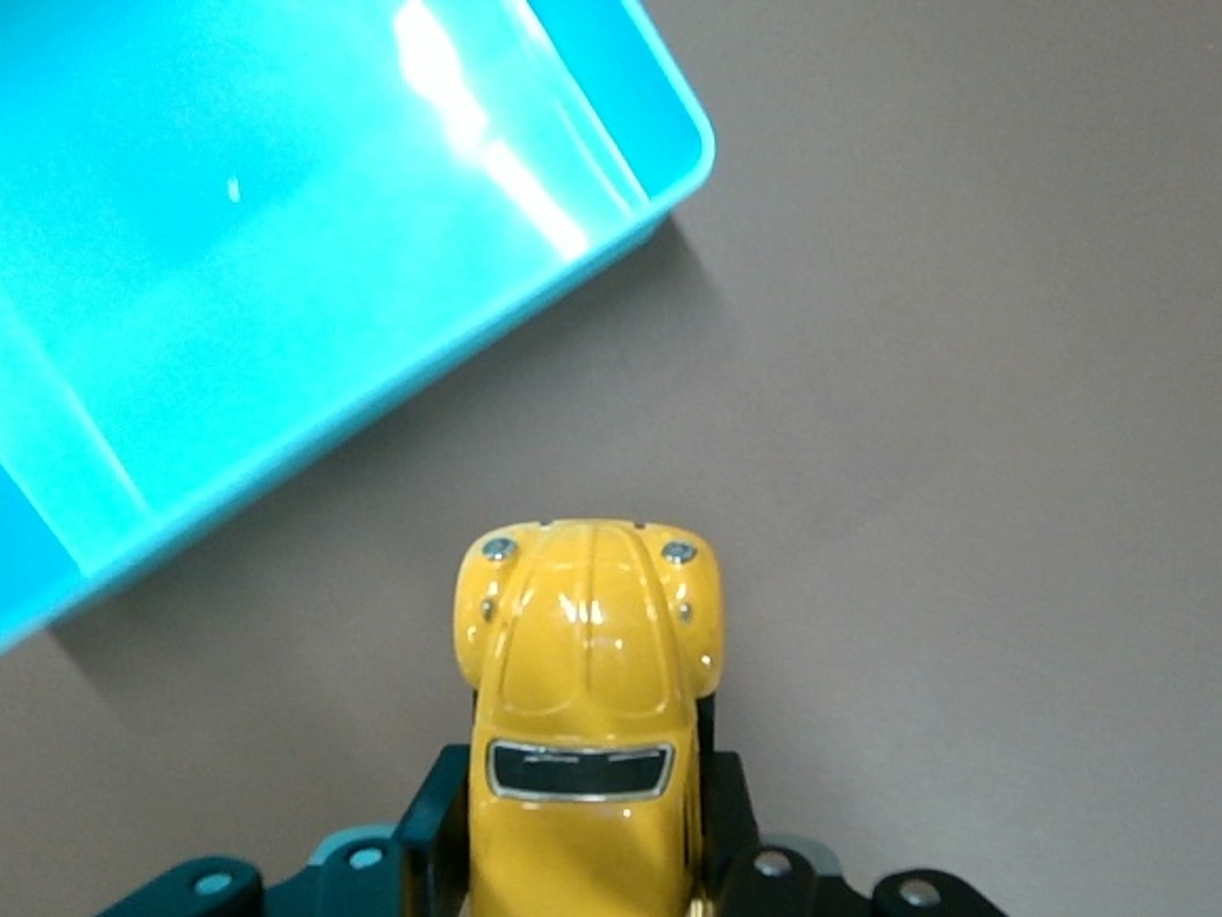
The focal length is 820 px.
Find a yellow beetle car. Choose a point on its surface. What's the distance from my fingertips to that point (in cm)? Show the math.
Where the fingertips would meet: at (589, 823), depth ≈ 16.4 cm
Yellow beetle car: at (588, 620), depth ≈ 13.4 cm
Forward = object depth − fingertip depth = 13.4 − 16.4 = -3.0 cm
Right of the fingertips ≈ 0.2 cm
Down from the fingertips ≈ -4.5 cm
Total distance = √(forward² + right² + down²) = √((-3.0)² + 0.2² + (-4.5)²) = 5.4 cm
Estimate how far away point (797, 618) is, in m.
0.381
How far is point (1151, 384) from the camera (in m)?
0.374
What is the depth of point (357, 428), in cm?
35.6
